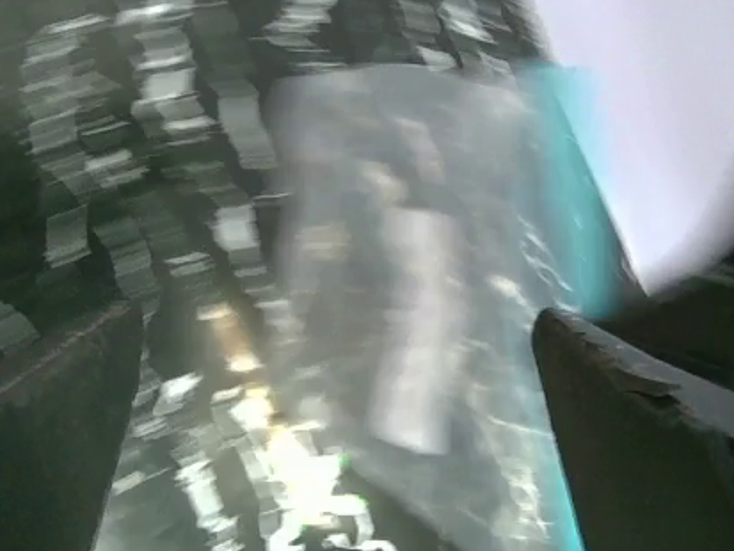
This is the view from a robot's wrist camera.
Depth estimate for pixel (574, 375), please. 13.5 centimeters
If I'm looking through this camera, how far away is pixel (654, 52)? 64.0 centimeters
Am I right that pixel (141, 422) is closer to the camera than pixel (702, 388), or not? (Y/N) N
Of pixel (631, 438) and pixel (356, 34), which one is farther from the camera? Pixel (356, 34)
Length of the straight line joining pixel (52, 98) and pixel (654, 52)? 52.9 centimeters
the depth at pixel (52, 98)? 36.8 centimeters
